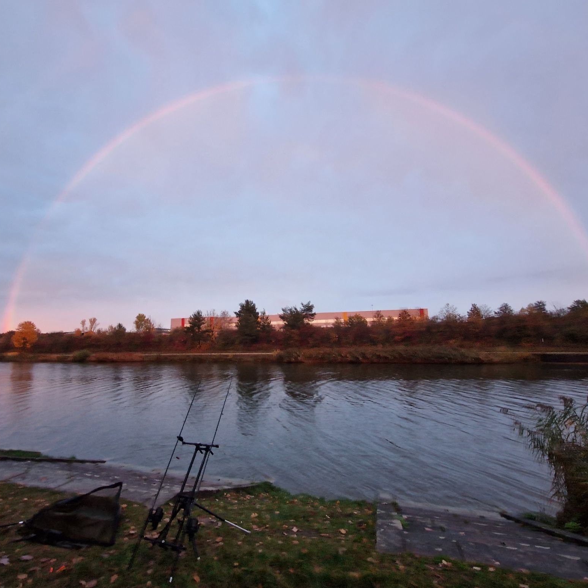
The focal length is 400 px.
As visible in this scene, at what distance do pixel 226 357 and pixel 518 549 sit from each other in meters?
54.9

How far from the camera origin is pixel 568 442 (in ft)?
26.7

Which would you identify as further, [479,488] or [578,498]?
[479,488]

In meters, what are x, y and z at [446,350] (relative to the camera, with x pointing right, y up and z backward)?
(17.90, -6.77, -46.79)

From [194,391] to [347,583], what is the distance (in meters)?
25.1

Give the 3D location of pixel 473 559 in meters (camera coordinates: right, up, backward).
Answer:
(2.36, -3.51, -5.25)

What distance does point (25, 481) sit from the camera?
29.5ft

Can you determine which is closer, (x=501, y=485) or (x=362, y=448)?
(x=501, y=485)

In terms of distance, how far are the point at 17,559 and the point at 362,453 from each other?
10.3 meters

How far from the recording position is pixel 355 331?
2676 inches

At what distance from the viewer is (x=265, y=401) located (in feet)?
78.2

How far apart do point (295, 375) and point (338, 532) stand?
32.6m

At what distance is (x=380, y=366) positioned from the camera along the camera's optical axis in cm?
4581

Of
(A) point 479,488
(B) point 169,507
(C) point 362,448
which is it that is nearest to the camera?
(B) point 169,507

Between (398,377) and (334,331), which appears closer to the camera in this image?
(398,377)

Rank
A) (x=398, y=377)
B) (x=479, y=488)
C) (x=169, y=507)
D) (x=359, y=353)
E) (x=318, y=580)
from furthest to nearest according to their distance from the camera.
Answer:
(x=359, y=353) > (x=398, y=377) > (x=479, y=488) > (x=169, y=507) > (x=318, y=580)

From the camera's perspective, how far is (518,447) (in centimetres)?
1366

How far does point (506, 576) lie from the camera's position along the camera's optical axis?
4.49m

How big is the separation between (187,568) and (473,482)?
8658 millimetres

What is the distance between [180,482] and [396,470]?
6016mm

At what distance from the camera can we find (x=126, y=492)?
8068mm

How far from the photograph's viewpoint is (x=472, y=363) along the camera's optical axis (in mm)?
46001

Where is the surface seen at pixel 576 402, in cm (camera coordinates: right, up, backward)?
(1478, -574, -2099)
